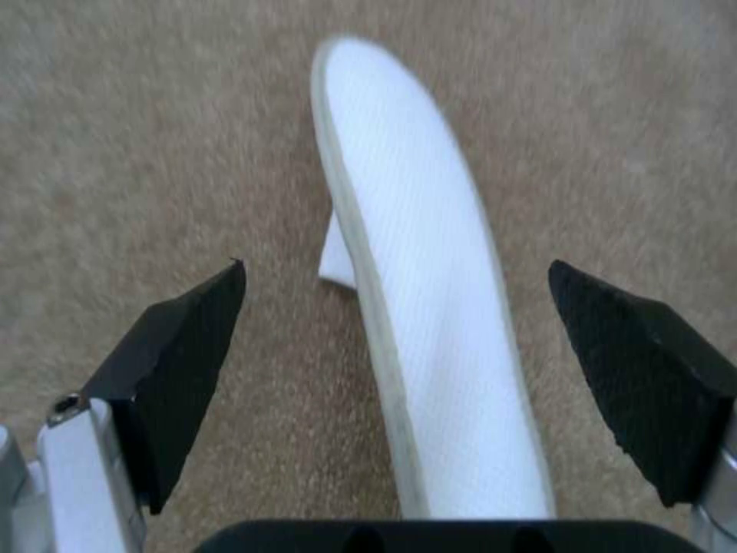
Is the spot at pixel 260,389 at a shallower depth than the spot at pixel 164,96?
yes
What's the length of the vector from the spot at pixel 260,389 to the spot at pixel 454,421? Roughly is fine. Reply in plain English.
The segment joining the spot at pixel 260,389 and the spot at pixel 454,421 has a length of 8 cm.
How far does the spot at pixel 547,47 sit from the spot at pixel 164,96? Roughly is fine. Reply in plain English.
The estimated distance from the spot at pixel 547,47 to the spot at pixel 164,96 is 26 cm.
Pick the farther one: the spot at pixel 686,454 or the spot at pixel 454,421. Reply in plain English.
Between the spot at pixel 686,454 and the spot at pixel 454,421, the greater distance from the camera belongs to the spot at pixel 454,421.
Please verify whether the lens is less than 10 cm from the spot at pixel 547,47.
no
Tell me the distance between the camera and the spot at pixel 105,107. Roughly is fine. Reply in plain English.
Seen from the camera, the spot at pixel 105,107 lies at a depth of 19 cm.
depth from camera for the spot at pixel 296,82
Roughly is fine. Reply in plain English.
The range from the camera to the spot at pixel 296,82 is 22 cm.
